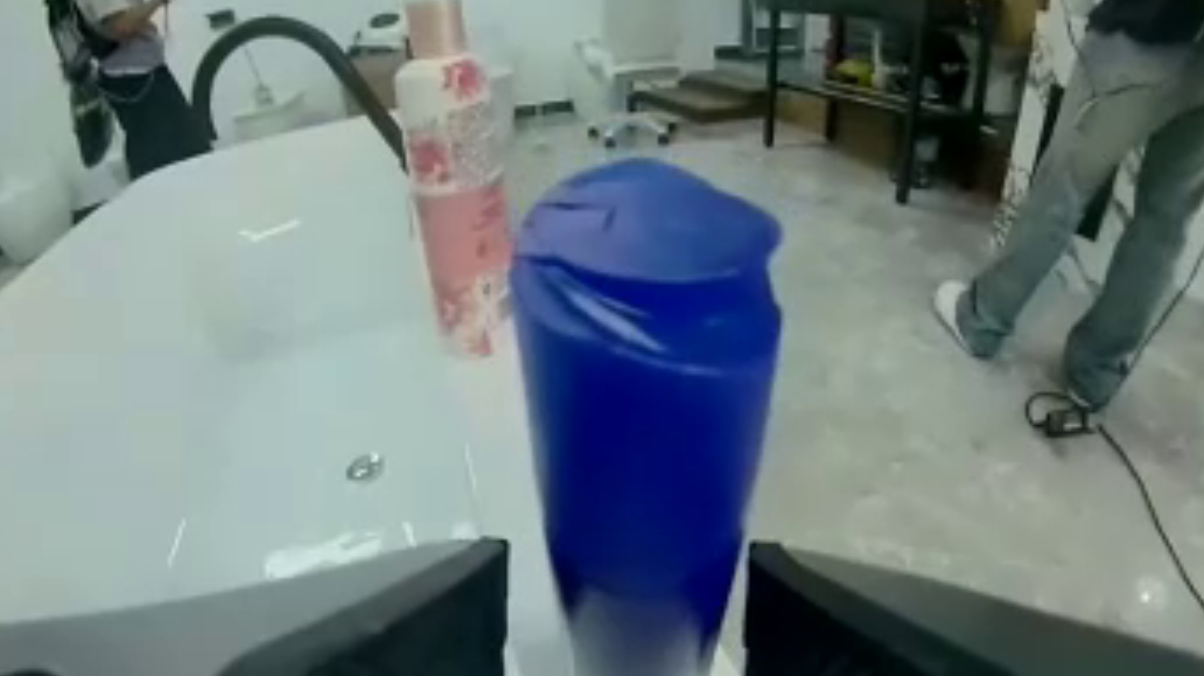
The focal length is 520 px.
Question: Can I get the width of the pink bottle?
Answer: around 2.1 in

